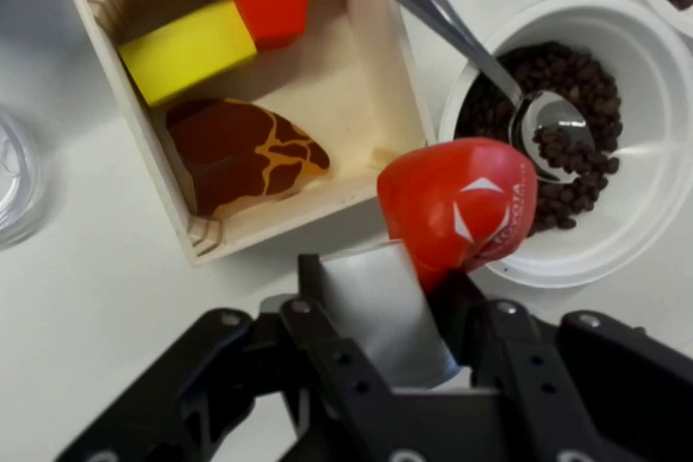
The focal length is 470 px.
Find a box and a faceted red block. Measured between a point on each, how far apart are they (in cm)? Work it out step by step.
Box: pixel (297, 208), depth ≈ 23.8 cm
Faceted red block: pixel (273, 22), depth ≈ 22.1 cm
Difference across the image ≈ 8.7 cm
Depth difference = 23.8 − 22.1 = 1.7 cm
Distance = √(difference across the image² + depth difference²) = √(8.7² + 1.7²) = 8.9 cm
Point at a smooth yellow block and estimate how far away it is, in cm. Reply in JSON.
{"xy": [188, 51], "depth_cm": 22.5}
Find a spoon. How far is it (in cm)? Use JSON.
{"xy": [477, 56], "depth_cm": 22.2}
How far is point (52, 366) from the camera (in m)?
0.281
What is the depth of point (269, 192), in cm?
26.7
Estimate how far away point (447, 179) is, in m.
0.145
